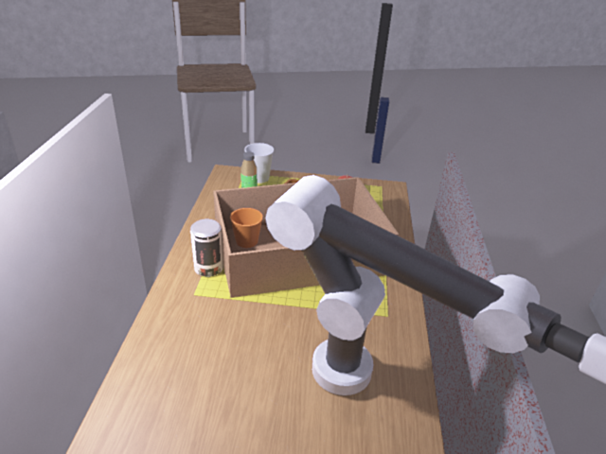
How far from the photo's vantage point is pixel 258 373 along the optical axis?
0.934m

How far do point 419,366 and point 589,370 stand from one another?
1.064 ft

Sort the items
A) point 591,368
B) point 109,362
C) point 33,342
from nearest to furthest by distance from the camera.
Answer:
1. point 591,368
2. point 33,342
3. point 109,362

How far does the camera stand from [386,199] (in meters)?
1.465

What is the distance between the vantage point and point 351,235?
2.502 feet

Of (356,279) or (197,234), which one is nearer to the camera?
(356,279)

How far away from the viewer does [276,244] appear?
4.106 feet

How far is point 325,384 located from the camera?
89.9cm

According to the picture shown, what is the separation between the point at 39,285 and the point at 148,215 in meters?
1.340

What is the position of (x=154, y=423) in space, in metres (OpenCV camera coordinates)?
(-0.250, 0.331, 0.839)

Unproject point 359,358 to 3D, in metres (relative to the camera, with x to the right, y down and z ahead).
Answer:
(0.101, 0.237, 0.895)

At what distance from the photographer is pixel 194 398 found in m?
0.882

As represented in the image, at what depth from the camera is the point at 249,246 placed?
1231 millimetres

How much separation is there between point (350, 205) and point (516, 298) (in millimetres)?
646

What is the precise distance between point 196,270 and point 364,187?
466 millimetres

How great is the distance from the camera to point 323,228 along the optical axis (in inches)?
30.07

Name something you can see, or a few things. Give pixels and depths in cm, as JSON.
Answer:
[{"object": "can", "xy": [206, 247], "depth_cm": 108.9}, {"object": "cup", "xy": [246, 233], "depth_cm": 119.7}, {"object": "bottle", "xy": [249, 170], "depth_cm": 135.5}]

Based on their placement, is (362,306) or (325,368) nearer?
(362,306)
